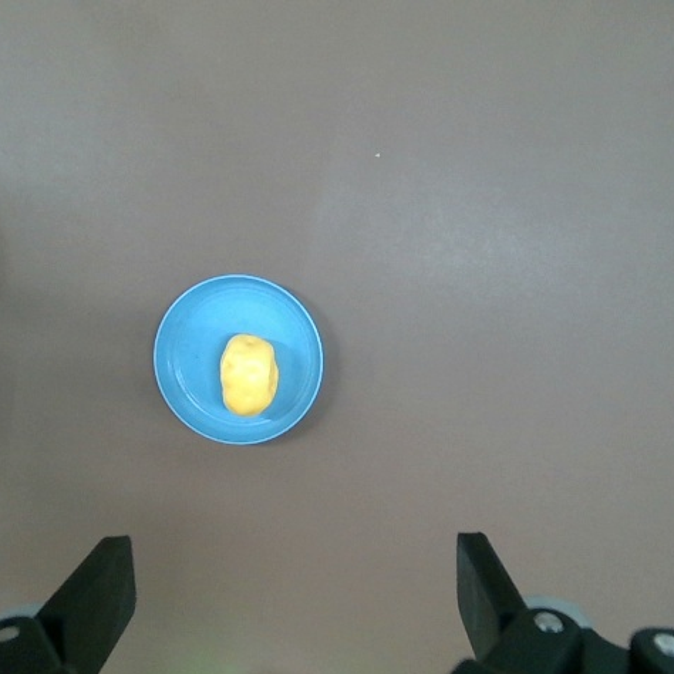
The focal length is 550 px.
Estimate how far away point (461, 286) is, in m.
0.633
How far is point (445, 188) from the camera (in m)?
0.621
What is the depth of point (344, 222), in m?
0.633
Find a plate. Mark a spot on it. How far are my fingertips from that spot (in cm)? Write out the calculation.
Where the fingertips would meet: pixel (295, 543), depth ≈ 16.4 cm
Plate: pixel (188, 370), depth ≈ 65.7 cm
Ahead = object depth - fingertip depth = 65.7 - 16.4 = 49.3 cm
Right of the fingertips ≈ -16.1 cm
Down from the fingertips ≈ -2.8 cm
Straight-line distance = √(ahead² + right² + down²) = √(49.3² + (-16.1)² + (-2.8)²) = 51.9 cm
